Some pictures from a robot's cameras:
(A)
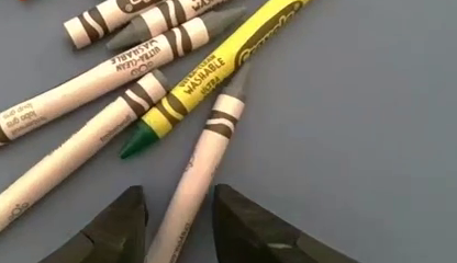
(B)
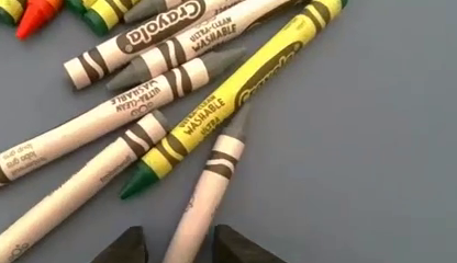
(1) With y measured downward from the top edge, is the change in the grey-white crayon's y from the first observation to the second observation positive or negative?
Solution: Positive.
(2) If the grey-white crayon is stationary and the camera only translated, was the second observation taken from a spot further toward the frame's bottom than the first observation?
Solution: No.
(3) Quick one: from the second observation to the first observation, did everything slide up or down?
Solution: Up.
